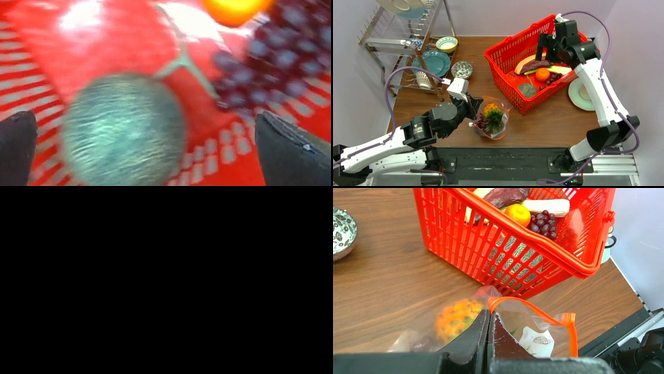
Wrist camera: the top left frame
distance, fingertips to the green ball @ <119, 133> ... 17.9 centimeters
